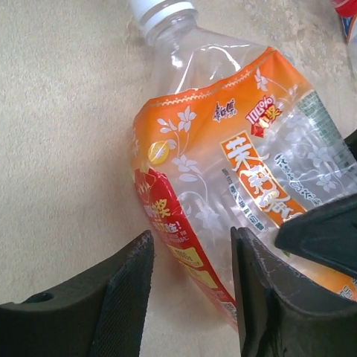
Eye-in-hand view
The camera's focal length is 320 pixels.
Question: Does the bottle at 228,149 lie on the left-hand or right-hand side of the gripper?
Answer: Right.

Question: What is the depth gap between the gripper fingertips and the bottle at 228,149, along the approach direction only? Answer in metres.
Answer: ~0.029 m.

